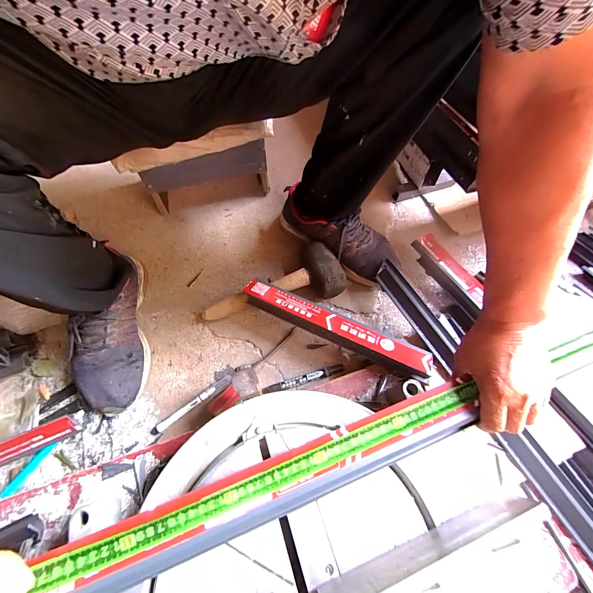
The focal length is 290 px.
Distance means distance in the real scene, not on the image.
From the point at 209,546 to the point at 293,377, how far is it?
23.4 cm

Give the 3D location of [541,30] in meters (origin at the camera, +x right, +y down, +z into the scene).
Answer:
(0.163, -0.177, 0.191)

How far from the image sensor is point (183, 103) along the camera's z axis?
349 mm

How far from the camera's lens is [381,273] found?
510mm

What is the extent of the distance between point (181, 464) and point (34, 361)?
0.345 meters

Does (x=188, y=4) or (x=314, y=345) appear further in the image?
(x=314, y=345)

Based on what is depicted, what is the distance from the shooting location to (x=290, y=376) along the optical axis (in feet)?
1.585

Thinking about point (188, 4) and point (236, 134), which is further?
point (236, 134)

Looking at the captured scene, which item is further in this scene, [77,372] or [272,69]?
[77,372]

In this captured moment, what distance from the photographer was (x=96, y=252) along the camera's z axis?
383 millimetres

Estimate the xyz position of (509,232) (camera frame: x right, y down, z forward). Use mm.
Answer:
(220, -66, 296)

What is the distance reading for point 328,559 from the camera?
0.295m

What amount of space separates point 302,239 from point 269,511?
467 mm

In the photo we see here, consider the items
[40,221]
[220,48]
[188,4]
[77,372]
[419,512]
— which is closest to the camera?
[188,4]

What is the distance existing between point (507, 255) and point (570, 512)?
35.5 centimetres

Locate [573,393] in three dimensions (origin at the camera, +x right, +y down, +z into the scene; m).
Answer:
(0.448, 0.156, 0.464)

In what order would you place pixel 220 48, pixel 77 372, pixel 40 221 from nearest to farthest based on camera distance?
1. pixel 220 48
2. pixel 40 221
3. pixel 77 372

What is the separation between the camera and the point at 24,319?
44.8cm

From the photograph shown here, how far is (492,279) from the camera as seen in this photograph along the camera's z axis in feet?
1.074

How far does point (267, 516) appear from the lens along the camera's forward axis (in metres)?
0.303

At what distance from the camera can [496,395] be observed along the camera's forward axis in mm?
320

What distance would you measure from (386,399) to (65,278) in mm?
458

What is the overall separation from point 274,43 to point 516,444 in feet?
1.814
